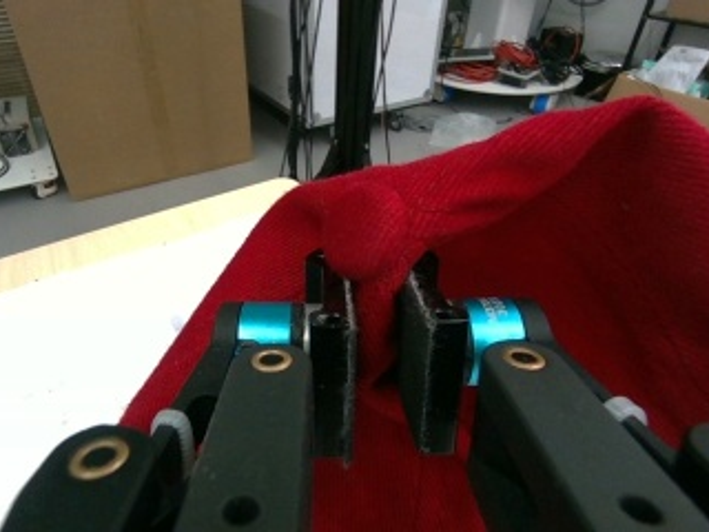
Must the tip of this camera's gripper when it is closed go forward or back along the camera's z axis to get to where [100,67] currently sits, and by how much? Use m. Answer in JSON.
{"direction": "forward", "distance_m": 1.467}

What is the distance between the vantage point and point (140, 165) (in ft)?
6.020

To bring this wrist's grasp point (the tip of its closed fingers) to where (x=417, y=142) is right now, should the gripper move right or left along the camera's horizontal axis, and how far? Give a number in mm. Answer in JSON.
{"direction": "right", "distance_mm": 297}

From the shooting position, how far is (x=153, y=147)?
71.97 inches

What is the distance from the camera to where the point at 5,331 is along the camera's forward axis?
1.291ft

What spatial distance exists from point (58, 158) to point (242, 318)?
1.954 m

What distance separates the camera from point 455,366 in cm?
8.1

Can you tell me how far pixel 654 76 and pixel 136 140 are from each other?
226.9cm

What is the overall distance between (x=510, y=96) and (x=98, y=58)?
2215 millimetres

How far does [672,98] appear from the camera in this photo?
210.1cm

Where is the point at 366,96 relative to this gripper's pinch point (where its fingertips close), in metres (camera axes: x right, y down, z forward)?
(0.031, -0.460, 1.179)

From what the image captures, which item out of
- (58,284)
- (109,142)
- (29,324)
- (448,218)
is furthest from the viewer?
(109,142)

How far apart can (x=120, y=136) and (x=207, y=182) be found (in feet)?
1.200

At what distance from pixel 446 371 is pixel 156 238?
52.0 centimetres

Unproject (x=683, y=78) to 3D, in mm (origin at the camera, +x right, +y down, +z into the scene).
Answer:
(1424, -815, 2198)

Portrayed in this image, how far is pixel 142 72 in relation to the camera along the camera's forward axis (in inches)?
65.14

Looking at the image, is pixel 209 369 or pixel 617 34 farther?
pixel 617 34

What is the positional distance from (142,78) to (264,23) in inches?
27.08

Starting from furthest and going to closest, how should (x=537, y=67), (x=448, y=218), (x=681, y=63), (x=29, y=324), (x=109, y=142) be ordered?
1. (x=537, y=67)
2. (x=681, y=63)
3. (x=109, y=142)
4. (x=29, y=324)
5. (x=448, y=218)

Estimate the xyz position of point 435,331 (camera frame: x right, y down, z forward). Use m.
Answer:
(0.013, 0.011, 0.079)

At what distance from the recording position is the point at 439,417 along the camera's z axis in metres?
0.084

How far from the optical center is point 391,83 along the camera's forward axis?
2345 millimetres

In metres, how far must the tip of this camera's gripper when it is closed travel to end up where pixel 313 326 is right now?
0.034

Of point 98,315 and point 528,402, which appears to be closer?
point 528,402

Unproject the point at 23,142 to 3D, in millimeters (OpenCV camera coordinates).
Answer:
(-1344, -500, 1841)

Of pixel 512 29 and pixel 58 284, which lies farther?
pixel 512 29

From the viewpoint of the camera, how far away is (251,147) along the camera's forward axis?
2063 mm
